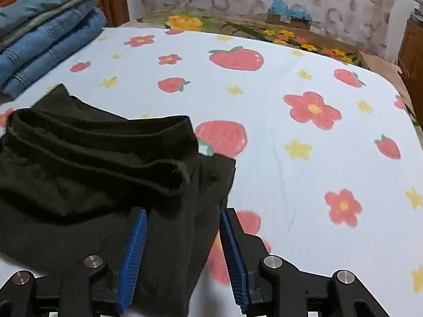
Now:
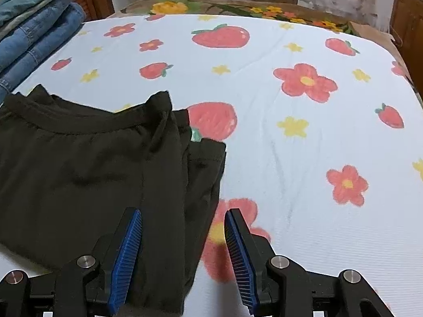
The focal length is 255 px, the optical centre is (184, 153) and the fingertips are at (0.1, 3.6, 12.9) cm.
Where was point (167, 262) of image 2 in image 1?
[179, 264]
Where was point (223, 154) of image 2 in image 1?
[233, 169]
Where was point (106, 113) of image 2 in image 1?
[124, 120]
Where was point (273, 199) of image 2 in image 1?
[276, 214]
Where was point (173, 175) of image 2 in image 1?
[188, 183]
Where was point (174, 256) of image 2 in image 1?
[182, 260]
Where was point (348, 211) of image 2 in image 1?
[342, 231]
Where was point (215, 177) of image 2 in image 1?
[225, 190]
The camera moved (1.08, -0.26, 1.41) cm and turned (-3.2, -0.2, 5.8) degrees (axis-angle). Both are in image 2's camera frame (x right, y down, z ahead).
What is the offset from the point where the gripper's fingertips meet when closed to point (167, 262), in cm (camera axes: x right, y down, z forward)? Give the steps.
In image 1: (179, 264)
Lens distortion: too large to triangulate
Estimated depth ≈ 11.6 cm
Right of the camera ≈ -0.8 cm
Down from the camera ≈ 5.3 cm
From the fingertips = (right, down, depth) - fingertips = (-0.8, 5.3, 11.6) - (0.1, 3.6, 12.9) = (-0.9, 1.7, -1.3) cm
Between the fingers? maybe
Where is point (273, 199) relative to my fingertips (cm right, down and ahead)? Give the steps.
In image 1: (276, 214)
Lens distortion: small
Without the rotation = (276, 214) rotated by (3.2, 0.2, -5.8) degrees = (281, 190)
Disparity in y = 190 - 199 = -9 px, too small to triangulate
Estimated depth ≈ 14.9 cm
Right of the camera ≈ 5.5 cm
Down from the camera ≈ 2.9 cm
From the fingertips = (right, down, depth) - fingertips = (5.5, 2.9, 14.9) - (0.1, 3.6, 12.9) = (5.4, -0.7, 2.0) cm
Between the fingers? no
